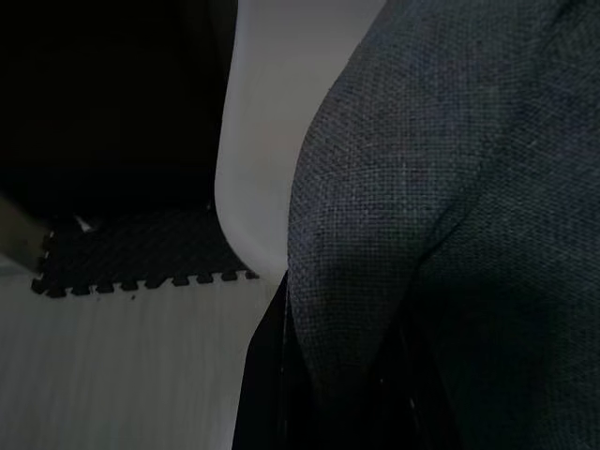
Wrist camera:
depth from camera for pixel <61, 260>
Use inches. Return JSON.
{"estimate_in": 34.3}

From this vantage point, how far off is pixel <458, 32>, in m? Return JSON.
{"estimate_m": 0.068}

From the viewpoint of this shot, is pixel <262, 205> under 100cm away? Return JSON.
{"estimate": true}

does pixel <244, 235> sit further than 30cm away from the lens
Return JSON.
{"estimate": true}

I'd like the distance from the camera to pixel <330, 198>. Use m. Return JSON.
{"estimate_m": 0.066}

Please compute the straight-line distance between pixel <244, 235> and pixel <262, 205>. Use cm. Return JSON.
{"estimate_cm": 4.4}

